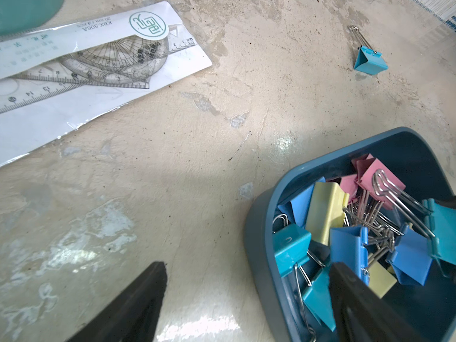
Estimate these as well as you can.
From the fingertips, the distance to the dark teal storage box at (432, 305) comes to 203 millimeters.
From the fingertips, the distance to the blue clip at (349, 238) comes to 95 millimeters.
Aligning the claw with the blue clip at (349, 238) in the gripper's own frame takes 75 millimeters right and 33 millimeters down.
